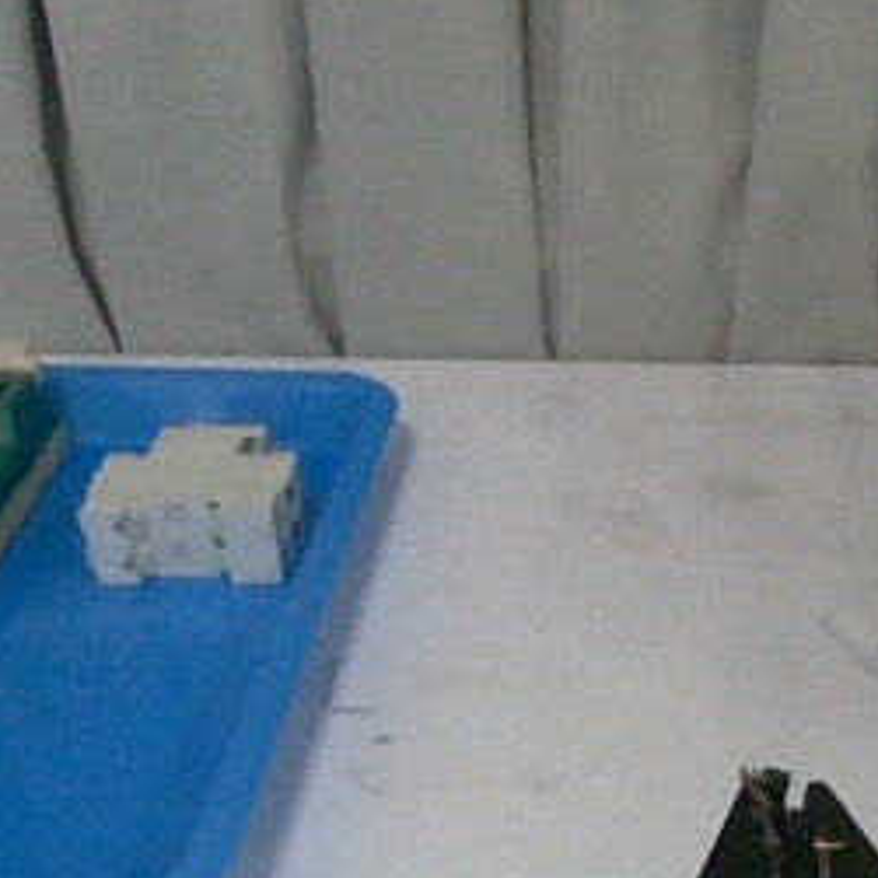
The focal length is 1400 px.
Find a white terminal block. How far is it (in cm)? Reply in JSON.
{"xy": [201, 501], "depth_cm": 54.3}
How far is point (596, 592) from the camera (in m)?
0.563
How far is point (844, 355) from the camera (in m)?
0.721
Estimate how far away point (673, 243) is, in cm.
68.7
